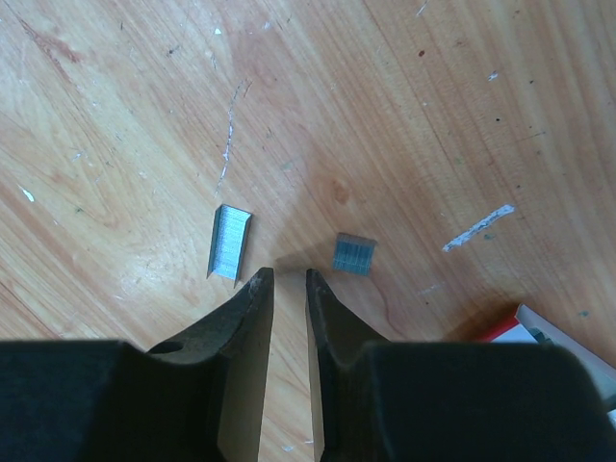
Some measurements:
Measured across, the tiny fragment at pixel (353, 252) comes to 1.4 centimeters.
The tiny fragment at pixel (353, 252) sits 14.0 centimeters from the camera.
